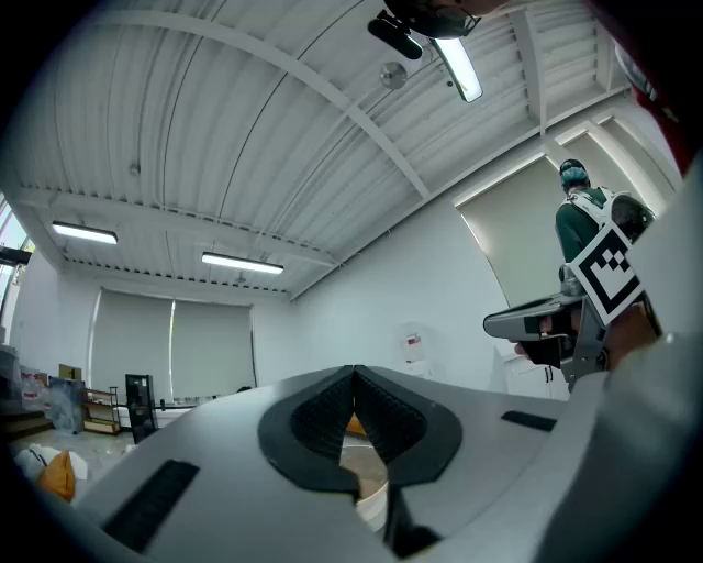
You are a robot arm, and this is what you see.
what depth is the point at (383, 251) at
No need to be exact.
Approx. 99 in.
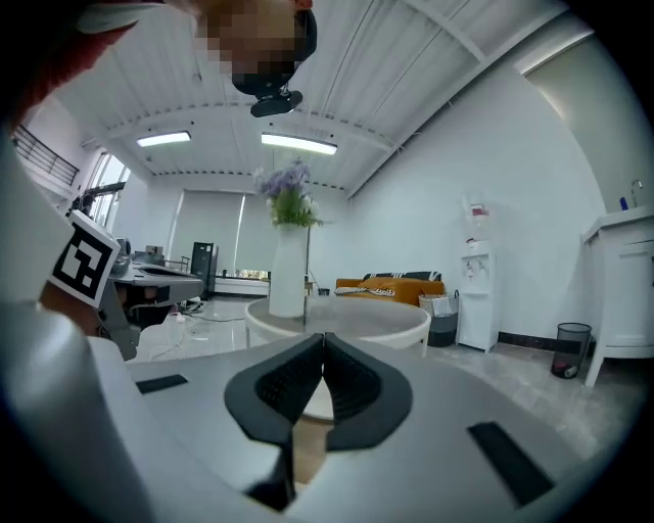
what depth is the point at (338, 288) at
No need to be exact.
Approx. 108 in.
